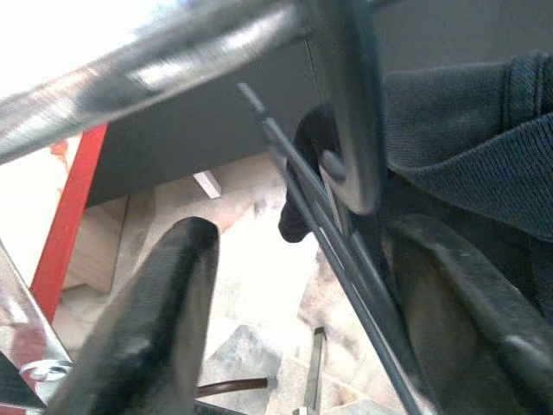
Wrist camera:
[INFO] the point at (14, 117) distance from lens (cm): 7.4
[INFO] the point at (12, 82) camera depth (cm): 7.1
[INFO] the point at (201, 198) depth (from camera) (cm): 114.4
